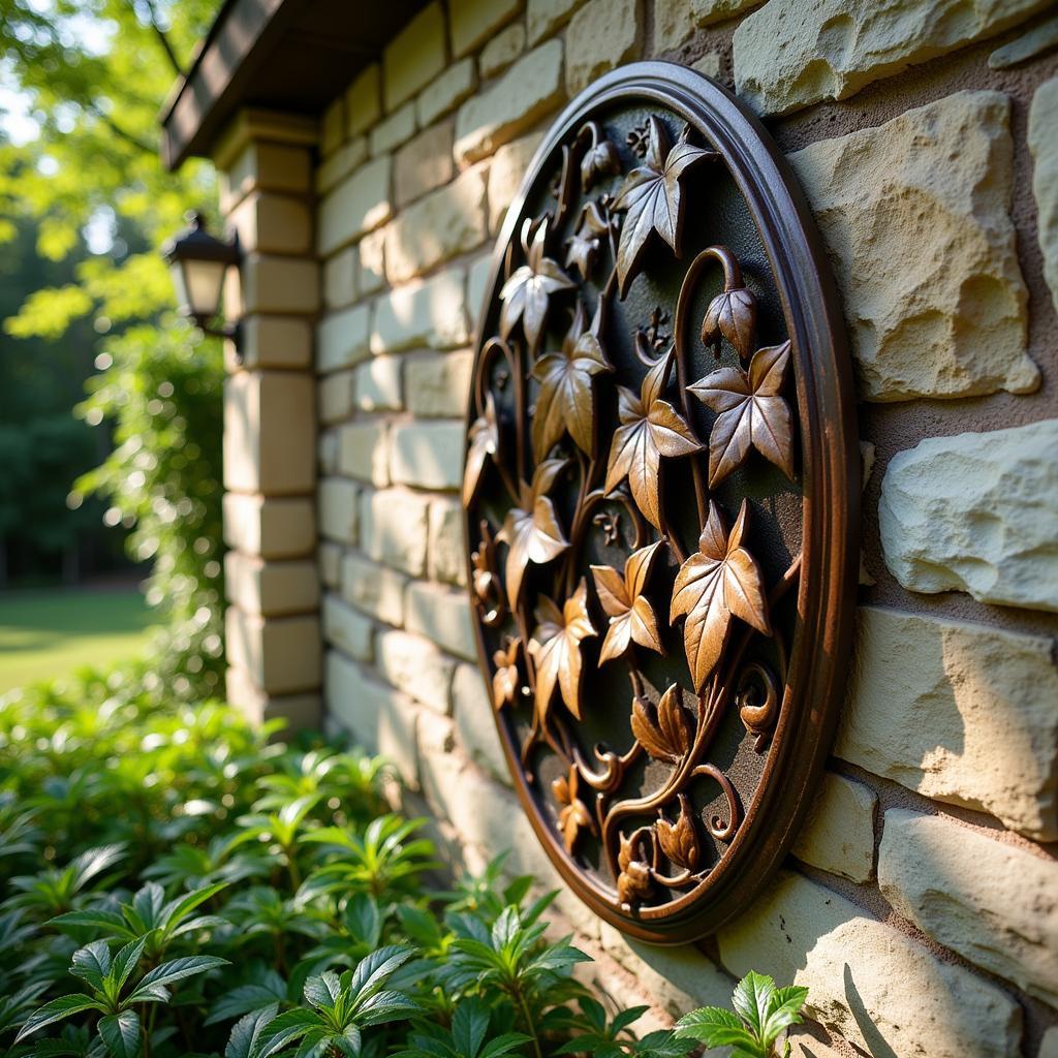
What is the true 3D distance from the bronze outer rim frame @ x=819, y=499 to the ivy leaf sculpture @ x=717, y=593?
A. 1505 mm
B. 697 mm
C. 323 mm
D. 149 mm
Answer: D
depth from camera for the cream stone block @ x=925, y=248
A. 600 mm
B. 339 mm
C. 1062 mm
Answer: C
Need depth of the ivy leaf sculpture @ x=717, y=593 from the camera.
A. 566 mm
B. 825 mm
C. 1202 mm
D. 389 mm
Answer: C
Let me know the length of the ivy leaf sculpture @ x=717, y=593.
A. 185 mm
B. 295 mm
Answer: A
